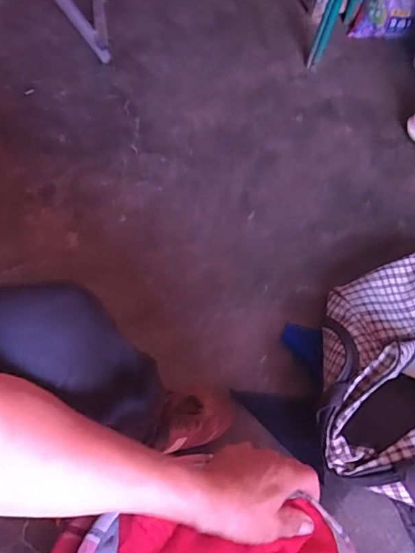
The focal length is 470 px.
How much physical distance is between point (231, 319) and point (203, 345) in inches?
2.98

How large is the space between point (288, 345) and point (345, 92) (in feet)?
2.414

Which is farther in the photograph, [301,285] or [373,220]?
[373,220]

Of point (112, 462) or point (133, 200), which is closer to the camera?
point (112, 462)

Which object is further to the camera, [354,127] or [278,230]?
[354,127]

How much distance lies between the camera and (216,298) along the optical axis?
87.0cm

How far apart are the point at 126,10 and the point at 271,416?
106.8 cm

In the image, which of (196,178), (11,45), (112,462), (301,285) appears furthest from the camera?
(11,45)

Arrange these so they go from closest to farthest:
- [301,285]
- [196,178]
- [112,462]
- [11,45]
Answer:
[112,462] < [301,285] < [196,178] < [11,45]

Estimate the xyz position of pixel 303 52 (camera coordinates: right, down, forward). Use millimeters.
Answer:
(245, -573, 1201)

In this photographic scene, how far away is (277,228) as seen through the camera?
0.964 metres

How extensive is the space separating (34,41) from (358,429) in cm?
109.7

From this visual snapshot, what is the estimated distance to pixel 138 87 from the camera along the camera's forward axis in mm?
1144

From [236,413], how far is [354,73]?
0.966 meters

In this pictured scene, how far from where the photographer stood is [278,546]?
40.9 centimetres

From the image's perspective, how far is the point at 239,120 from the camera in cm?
110.6

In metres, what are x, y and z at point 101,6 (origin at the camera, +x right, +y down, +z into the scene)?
(-0.268, -0.685, 1.195)

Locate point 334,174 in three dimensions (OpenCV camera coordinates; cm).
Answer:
(28.8, -23.2, 107.0)

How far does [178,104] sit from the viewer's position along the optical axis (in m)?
1.081

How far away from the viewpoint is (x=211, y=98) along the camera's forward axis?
1115 millimetres

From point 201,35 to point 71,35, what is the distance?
0.357 metres

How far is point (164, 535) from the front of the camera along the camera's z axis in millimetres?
411

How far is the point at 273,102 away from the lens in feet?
3.761
